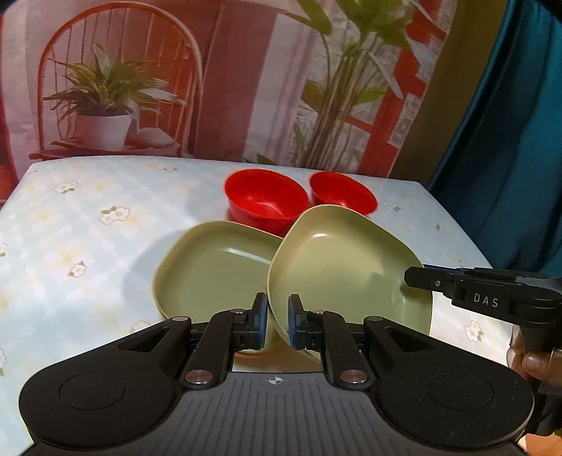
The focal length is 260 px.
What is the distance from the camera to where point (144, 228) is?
322 mm

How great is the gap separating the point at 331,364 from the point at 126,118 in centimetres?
59.8

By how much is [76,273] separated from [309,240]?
267mm

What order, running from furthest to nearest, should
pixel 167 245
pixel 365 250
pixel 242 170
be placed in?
1. pixel 242 170
2. pixel 167 245
3. pixel 365 250

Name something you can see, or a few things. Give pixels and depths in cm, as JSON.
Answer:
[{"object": "counter", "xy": [87, 227], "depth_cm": 29.4}, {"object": "tilted green plate", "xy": [348, 266], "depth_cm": 22.2}]

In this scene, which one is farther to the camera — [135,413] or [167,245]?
[167,245]

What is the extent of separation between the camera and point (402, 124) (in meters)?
0.573

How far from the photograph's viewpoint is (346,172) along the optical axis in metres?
0.646

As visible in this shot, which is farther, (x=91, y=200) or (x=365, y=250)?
(x=91, y=200)

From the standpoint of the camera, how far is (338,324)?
0.306ft

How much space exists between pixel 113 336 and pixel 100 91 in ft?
1.639

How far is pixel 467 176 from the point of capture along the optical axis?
22.69 inches

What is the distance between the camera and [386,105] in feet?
1.757

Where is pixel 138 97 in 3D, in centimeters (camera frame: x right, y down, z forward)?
(-28.6, -29.0, 44.0)

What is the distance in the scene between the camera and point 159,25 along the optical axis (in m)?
0.342

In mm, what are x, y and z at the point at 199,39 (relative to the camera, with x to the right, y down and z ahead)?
(-146, -379, 385)

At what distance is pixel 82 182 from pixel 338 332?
467mm

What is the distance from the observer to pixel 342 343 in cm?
7.7
